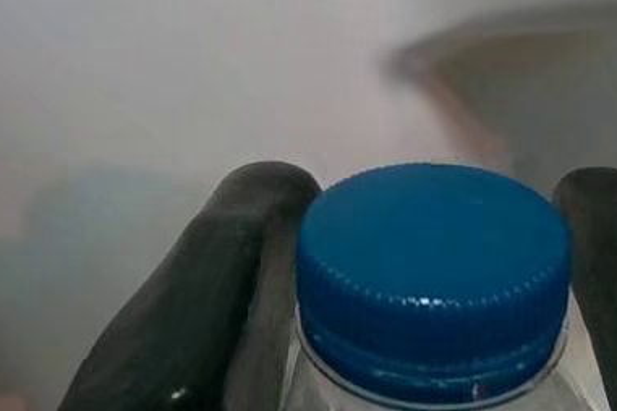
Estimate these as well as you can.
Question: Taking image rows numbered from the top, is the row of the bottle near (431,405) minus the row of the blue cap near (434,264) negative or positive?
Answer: positive

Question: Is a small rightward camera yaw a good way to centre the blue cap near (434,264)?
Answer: yes

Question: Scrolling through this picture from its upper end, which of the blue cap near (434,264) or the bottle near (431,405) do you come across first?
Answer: the blue cap

